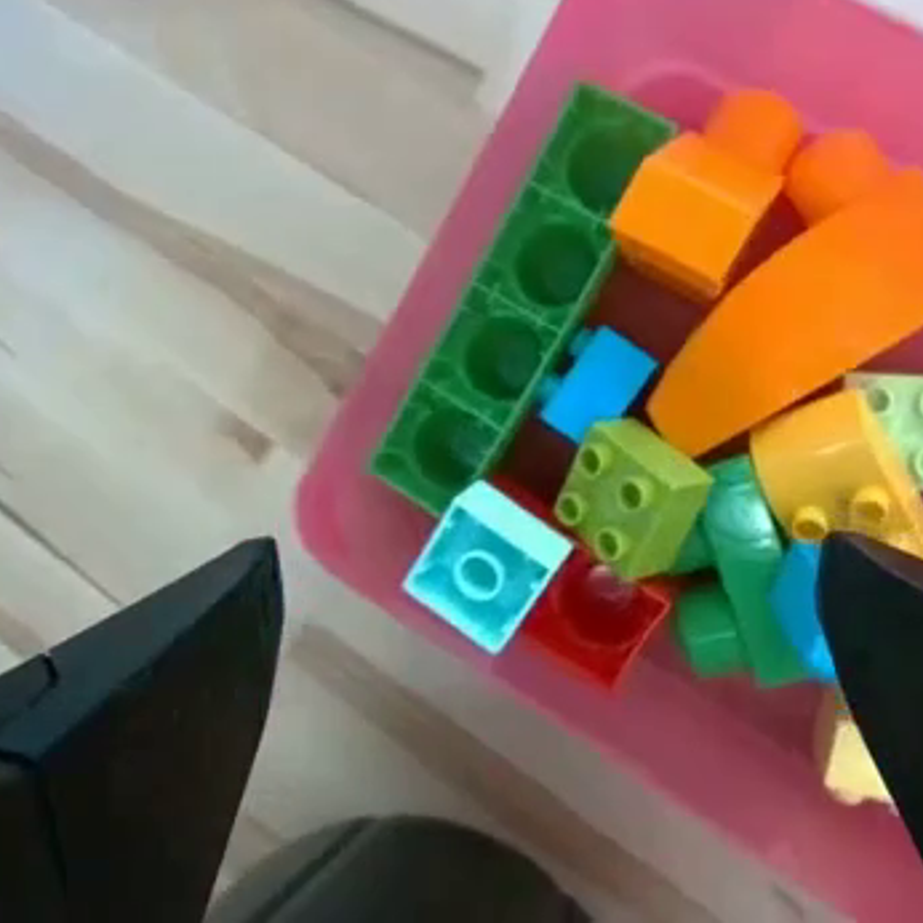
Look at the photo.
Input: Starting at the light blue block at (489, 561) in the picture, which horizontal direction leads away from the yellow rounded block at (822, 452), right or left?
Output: left
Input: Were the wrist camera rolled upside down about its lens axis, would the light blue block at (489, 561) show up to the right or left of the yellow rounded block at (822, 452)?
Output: right
